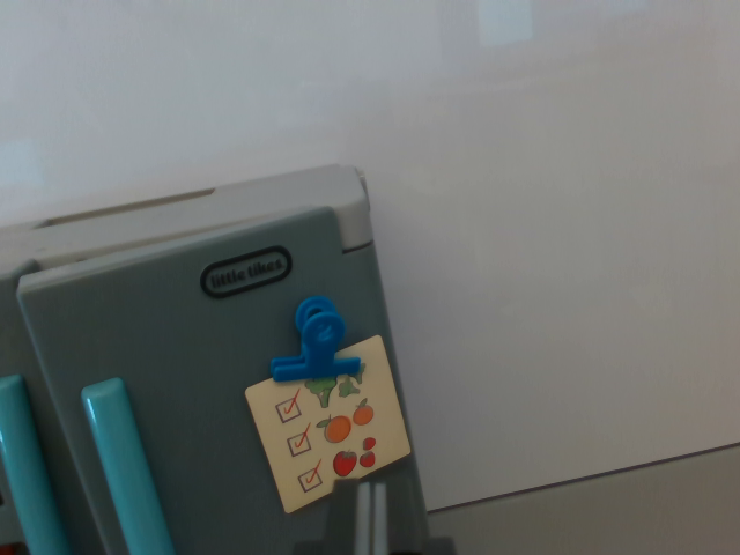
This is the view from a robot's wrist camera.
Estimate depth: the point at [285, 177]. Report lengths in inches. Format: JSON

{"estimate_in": 18.8}

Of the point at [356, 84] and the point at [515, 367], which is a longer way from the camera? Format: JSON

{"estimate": "point at [515, 367]"}

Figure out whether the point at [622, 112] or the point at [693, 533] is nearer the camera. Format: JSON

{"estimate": "point at [622, 112]"}

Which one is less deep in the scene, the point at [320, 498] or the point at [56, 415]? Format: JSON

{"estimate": "point at [56, 415]"}

